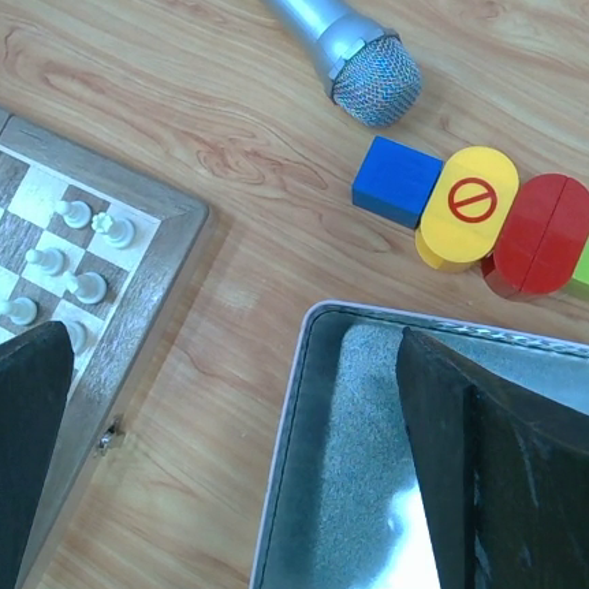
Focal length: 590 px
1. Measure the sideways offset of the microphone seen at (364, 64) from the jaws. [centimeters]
Right by 6.2 centimeters
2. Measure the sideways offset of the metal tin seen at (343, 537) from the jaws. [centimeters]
Right by 5.2 centimeters
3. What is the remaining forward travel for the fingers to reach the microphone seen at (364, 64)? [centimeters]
19.5 centimeters
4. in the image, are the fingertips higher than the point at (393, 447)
Yes
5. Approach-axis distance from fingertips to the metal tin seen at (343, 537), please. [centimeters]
0.6 centimeters
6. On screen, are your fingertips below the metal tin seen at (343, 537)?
No
